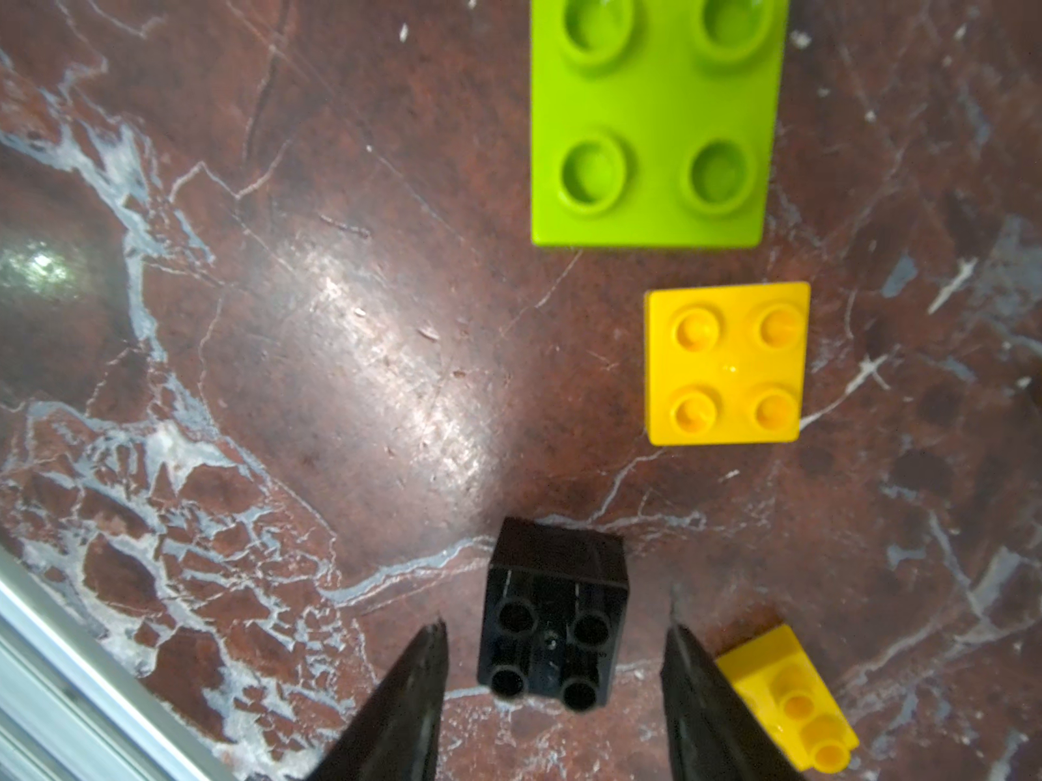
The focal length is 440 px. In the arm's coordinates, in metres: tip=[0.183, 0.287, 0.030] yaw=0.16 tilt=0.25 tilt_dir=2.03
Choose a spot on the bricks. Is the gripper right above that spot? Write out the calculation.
Bricks: at (724, 361)
Going straight down, the gripper lands at: (556, 630)
Error right in the image ~ 0.034 m
Error up in the image ~ 0.055 m
Image right, in the arm's axes = (cos(yaw), sin(yaw)) = (cos(0.16), sin(0.16)) = (0.987, 0.159)
Image up, in the arm's axes = (-sin(yaw), cos(yaw)) = (-0.159, 0.987)
Move = error right * image right + error up * image up = 0.034 * (0.987, 0.159) + 0.055 * (-0.159, 0.987) = (0.025, 0.060) m
Target = tip + move = (0.183, 0.287) + (0.025, 0.060) = (0.208, 0.347) m
Distance to move = sqrt(0.025**2 + 0.060**2) = 0.065 m
Lined up (within 0.02 m)? 0.065 >= 0.02, so no
